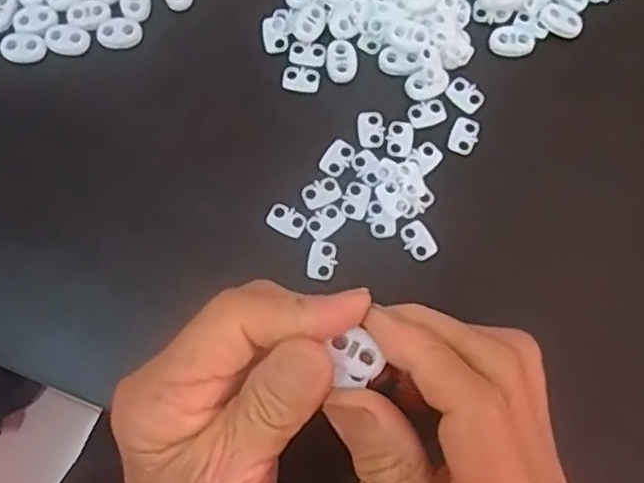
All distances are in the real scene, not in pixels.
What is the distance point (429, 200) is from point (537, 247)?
5.7 cm

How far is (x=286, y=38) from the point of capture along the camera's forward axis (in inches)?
13.56

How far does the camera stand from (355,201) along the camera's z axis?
0.326 metres

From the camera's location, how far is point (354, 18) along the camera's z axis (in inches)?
13.48

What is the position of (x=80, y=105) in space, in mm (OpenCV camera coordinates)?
(-124, -70, 339)

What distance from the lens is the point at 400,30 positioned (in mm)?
336

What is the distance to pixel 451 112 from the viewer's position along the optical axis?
1.111 ft

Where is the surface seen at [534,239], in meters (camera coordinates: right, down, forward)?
(0.104, -0.001, 0.328)

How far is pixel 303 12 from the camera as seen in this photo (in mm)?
345

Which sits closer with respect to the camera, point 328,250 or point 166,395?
point 166,395

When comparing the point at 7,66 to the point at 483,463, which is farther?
the point at 7,66

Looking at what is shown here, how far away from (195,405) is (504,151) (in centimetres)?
21.0

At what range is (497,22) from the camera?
0.351 m

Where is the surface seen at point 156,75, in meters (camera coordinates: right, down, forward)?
(-0.086, -0.086, 0.344)

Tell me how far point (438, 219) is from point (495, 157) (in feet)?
0.147

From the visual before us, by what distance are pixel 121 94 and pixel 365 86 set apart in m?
0.126

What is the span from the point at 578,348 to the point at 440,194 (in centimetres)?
9.7

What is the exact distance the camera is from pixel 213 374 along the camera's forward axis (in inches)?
8.11

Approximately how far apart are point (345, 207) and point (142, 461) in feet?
0.534

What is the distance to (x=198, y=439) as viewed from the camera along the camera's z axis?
0.674 ft
